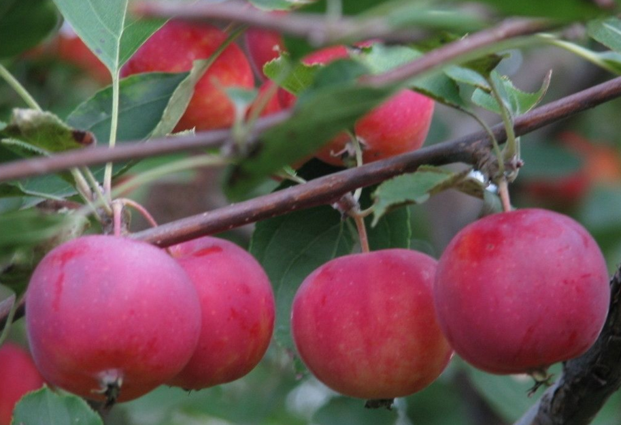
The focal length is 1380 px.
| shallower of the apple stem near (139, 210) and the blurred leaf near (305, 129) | The blurred leaf. |
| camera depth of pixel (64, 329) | 34.7cm. |
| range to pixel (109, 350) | 34.8cm. |
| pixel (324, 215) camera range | 48.8cm. |
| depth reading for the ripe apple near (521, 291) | 35.7cm. |
